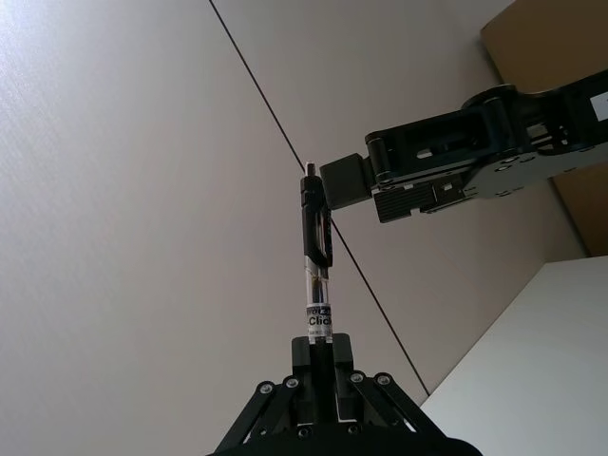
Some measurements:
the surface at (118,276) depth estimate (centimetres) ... 42.5
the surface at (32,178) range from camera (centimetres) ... 40.9
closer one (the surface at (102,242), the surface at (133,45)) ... surface at (102,242)
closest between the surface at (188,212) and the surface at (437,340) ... surface at (188,212)
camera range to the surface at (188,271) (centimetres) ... 46.2
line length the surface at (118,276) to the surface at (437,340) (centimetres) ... 48.9
